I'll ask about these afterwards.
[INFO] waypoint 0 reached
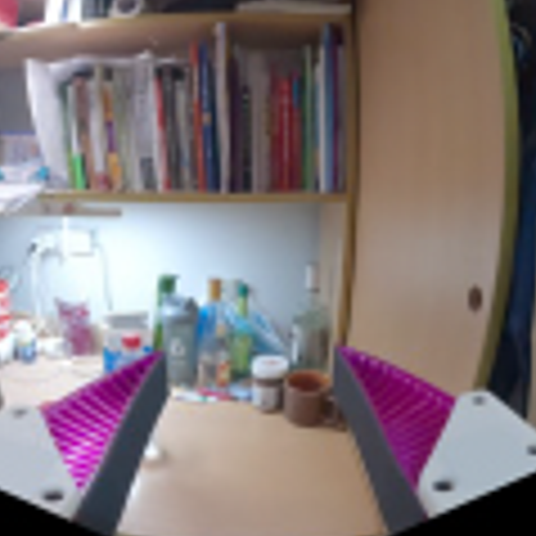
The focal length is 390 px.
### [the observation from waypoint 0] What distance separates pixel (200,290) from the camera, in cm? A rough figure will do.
approximately 121 centimetres

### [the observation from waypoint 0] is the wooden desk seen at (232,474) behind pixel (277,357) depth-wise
no

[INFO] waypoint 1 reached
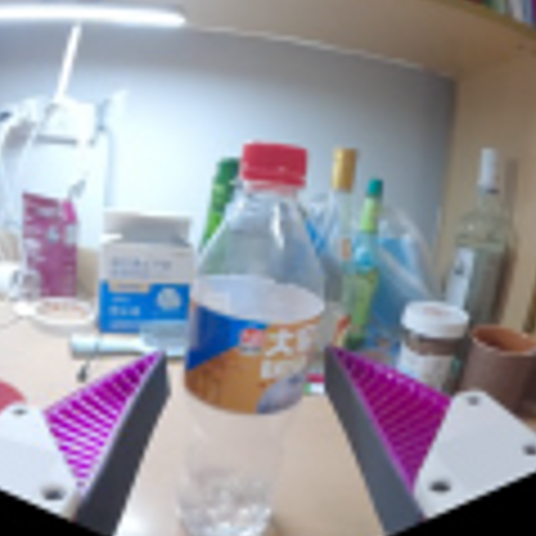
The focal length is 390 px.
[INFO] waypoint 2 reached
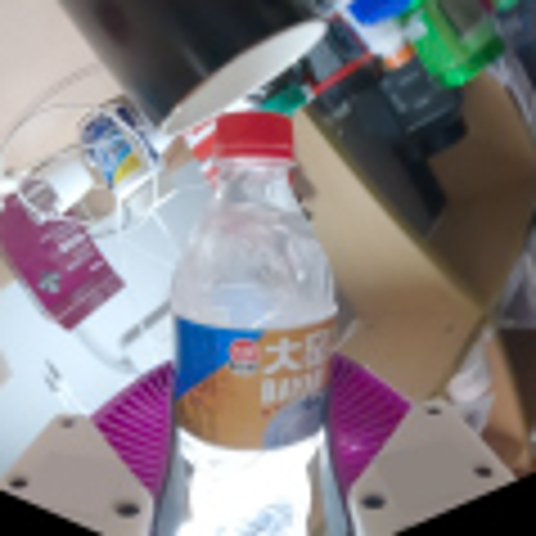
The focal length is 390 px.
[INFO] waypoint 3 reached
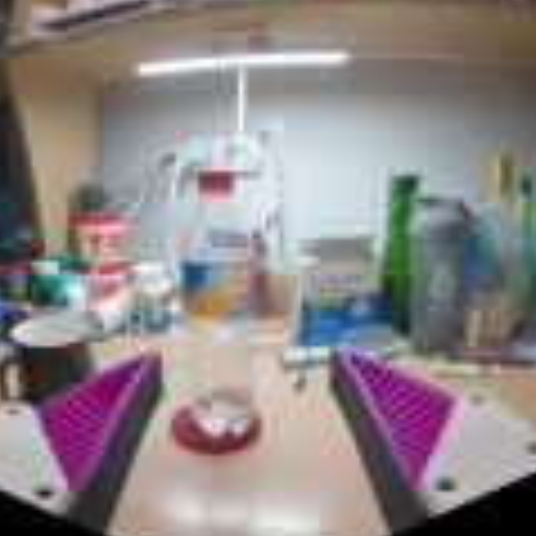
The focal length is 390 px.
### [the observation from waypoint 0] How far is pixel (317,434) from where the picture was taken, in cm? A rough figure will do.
approximately 79 centimetres

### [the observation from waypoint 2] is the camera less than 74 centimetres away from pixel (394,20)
yes

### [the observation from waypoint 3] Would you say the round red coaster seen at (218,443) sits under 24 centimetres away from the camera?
no

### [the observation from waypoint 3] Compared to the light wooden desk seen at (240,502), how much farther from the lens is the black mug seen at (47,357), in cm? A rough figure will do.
approximately 6 centimetres

